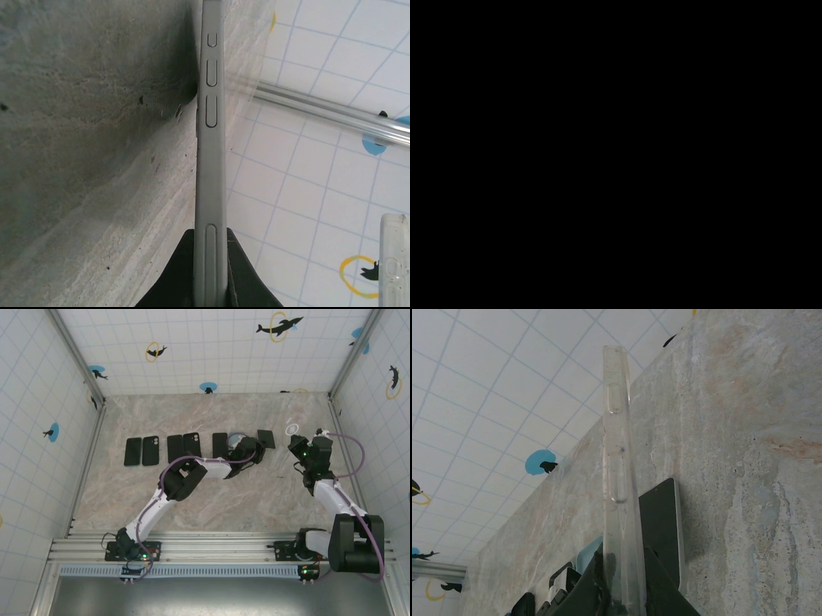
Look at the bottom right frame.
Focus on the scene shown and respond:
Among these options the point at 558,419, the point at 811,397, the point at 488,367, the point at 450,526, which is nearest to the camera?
the point at 811,397

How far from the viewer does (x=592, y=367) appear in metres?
0.461

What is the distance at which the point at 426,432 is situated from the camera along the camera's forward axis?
19.26 inches

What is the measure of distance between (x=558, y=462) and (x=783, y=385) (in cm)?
48.2

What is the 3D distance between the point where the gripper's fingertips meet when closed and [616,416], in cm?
5.5

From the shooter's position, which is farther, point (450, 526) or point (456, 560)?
point (456, 560)

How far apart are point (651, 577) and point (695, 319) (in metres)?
0.439

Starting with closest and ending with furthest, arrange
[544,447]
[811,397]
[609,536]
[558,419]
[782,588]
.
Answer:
[609,536] < [782,588] < [811,397] < [558,419] < [544,447]

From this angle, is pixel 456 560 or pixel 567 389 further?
pixel 456 560

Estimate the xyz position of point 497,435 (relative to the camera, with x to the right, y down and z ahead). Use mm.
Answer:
(-255, -58, 524)

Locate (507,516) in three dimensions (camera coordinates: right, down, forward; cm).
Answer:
(-32.2, 15.4, 71.6)

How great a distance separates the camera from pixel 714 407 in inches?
11.76

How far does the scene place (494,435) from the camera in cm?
52.3

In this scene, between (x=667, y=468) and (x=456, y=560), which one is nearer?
(x=667, y=468)

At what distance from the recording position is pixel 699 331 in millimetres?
377

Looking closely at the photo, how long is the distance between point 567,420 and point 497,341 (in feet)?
0.620

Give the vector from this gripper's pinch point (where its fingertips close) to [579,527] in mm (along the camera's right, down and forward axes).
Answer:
(-68, 72, 322)

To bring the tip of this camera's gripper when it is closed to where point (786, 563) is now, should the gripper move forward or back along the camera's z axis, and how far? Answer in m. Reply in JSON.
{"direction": "forward", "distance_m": 0.093}

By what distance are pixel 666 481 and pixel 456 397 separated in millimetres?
411

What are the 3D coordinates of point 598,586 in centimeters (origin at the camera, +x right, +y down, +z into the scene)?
(-0.5, 3.1, 6.2)

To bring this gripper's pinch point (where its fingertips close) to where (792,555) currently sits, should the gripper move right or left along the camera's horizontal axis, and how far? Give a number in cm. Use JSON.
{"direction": "right", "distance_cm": 12.9}

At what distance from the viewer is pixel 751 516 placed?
8.68 inches

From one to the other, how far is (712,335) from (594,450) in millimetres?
270

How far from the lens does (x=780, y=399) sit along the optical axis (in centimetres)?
24.1

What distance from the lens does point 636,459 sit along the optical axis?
37.2 cm

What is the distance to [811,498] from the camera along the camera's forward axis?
192 mm

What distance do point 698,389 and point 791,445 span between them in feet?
0.486
